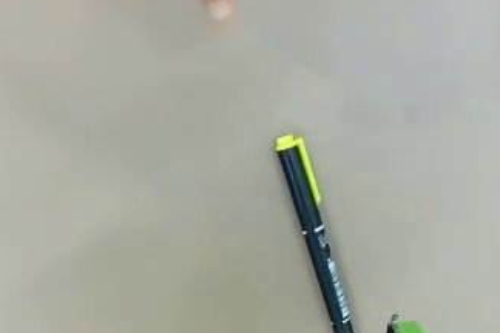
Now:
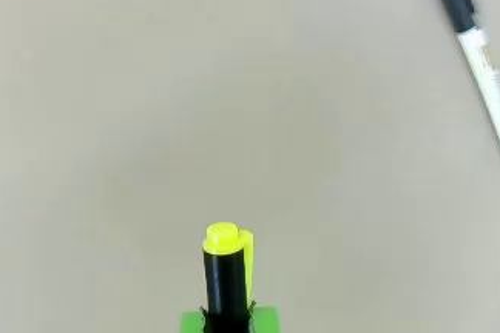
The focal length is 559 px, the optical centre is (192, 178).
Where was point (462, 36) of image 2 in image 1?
out of view
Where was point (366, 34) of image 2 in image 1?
[469, 98]
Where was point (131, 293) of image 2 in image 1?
out of view
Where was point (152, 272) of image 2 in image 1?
out of view
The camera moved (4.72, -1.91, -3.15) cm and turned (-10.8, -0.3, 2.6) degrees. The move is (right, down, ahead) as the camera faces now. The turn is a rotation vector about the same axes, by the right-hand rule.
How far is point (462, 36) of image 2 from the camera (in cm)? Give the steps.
In image 1: out of view, so can't triangulate
Depth by eye ~ 26.1 cm
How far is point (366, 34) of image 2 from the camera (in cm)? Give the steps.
In image 1: (469, 98)
Lens distortion: too large to triangulate
Depth by eye ~ 27.3 cm
